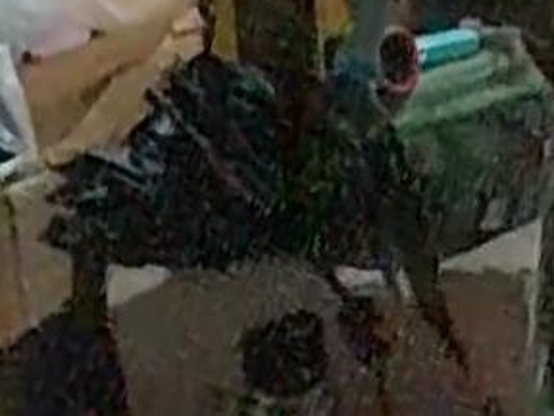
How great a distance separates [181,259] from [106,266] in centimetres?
8.5

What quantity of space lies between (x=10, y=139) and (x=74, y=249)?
12.9cm

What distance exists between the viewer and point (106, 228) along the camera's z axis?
1226 mm

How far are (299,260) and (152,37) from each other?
0.986ft

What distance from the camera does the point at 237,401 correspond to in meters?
1.21

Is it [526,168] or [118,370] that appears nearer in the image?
[526,168]

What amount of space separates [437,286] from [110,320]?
1.081ft

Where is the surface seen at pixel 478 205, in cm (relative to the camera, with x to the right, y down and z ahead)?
(18.0, -0.3, 114.9)

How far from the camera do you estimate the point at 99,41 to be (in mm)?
1323

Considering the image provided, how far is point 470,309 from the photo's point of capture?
3.695ft

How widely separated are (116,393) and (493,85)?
1.594 feet

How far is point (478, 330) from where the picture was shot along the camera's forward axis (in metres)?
1.13

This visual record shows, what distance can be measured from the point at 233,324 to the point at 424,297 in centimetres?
17.8

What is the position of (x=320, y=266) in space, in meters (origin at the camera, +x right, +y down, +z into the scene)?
(0.038, 0.051, 1.131)

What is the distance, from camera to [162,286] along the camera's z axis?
3.964ft

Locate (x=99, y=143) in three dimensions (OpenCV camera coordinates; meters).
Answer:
(-0.165, -0.060, 1.234)

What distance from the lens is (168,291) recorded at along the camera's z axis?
3.961 feet

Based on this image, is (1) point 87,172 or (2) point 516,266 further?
(1) point 87,172

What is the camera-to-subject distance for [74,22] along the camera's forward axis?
134.0 cm

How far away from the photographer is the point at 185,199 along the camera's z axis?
1184mm

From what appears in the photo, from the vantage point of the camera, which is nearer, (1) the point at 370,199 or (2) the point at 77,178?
(1) the point at 370,199
